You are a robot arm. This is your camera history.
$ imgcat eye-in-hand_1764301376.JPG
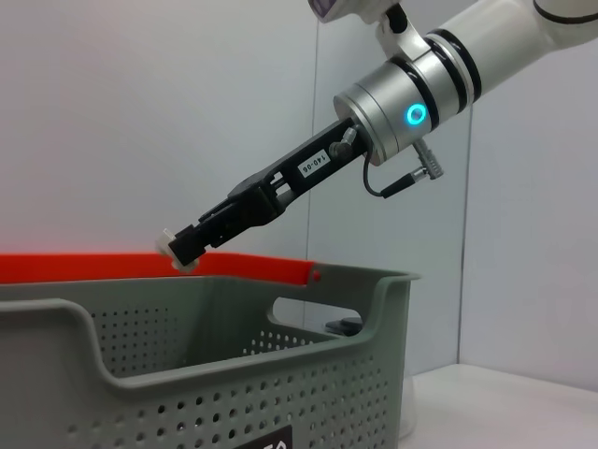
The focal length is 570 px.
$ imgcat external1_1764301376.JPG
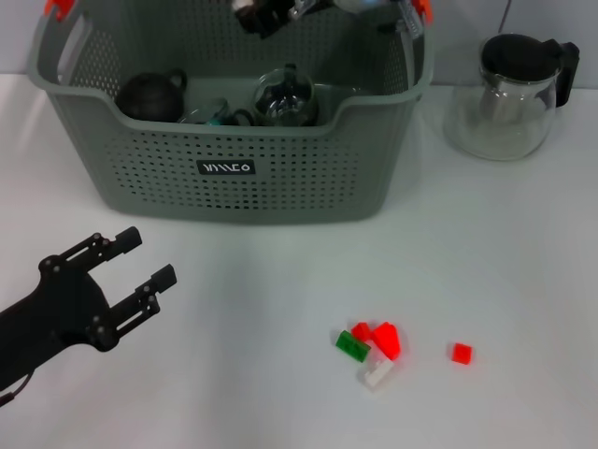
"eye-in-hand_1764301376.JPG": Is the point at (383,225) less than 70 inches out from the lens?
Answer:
yes
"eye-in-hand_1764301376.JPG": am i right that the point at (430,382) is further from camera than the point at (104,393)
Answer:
yes
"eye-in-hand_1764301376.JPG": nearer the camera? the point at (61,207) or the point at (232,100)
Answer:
the point at (61,207)
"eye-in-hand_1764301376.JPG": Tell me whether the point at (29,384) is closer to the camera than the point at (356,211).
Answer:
yes
